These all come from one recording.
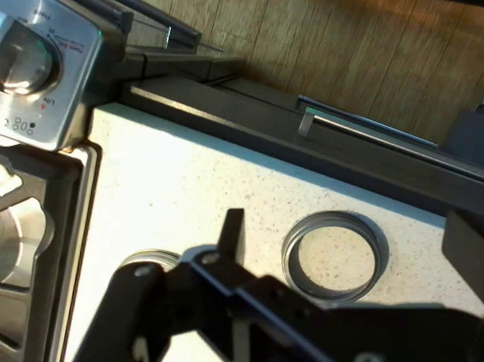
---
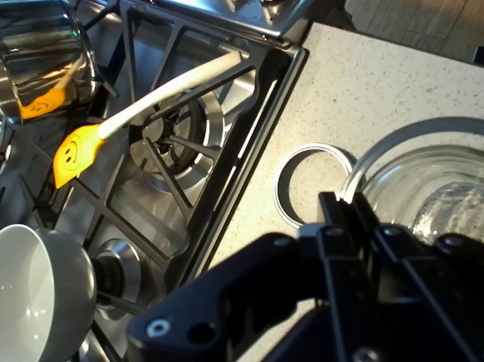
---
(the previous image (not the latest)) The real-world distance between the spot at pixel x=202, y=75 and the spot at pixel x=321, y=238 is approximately 41 centimetres.
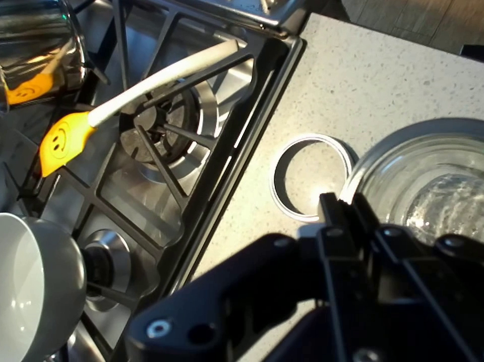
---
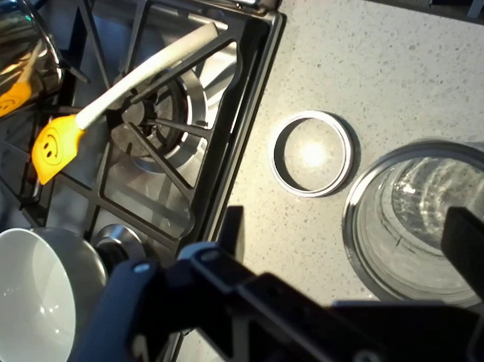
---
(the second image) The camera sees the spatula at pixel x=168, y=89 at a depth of 43 centimetres.
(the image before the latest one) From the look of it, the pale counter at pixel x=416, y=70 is 33 centimetres from the camera.
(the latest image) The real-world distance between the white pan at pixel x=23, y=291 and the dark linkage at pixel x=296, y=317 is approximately 53 centimetres.
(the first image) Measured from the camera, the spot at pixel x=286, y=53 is 115 centimetres away.
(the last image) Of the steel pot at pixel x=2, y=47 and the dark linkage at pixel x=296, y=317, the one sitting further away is the steel pot.
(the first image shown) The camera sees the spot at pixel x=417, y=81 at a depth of 111 centimetres.
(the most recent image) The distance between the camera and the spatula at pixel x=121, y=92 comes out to 44 centimetres.
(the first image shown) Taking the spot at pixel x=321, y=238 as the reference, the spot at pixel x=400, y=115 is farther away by 82 centimetres.
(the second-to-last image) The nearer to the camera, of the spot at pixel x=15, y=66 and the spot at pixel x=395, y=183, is the spot at pixel x=395, y=183.
